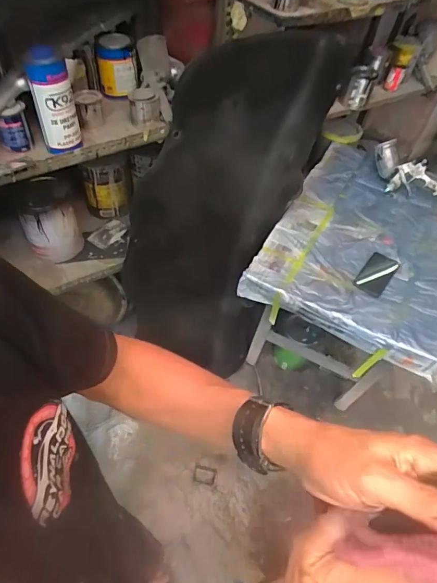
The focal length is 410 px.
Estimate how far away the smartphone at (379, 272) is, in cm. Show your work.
Opposite edges: (388, 257), (364, 291)
True size across the line of sight ≈ 12.6 cm
Size in pixels = √((388 − 364)² + (291 − 257)²) = 42 px
Depth = focal length × true size / size in pixels = 410 × 12.6 / 42 = 123.0 cm
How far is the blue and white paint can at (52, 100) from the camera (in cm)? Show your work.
Opposite edges: (39, 45), (69, 151)
True size across the line of sight ≈ 23.6 cm
Size in pixels = √((69 − 39)² + (151 − 45)²) = 110 px
Depth = focal length × true size / size in pixels = 410 × 23.6 / 110 = 88.0 cm
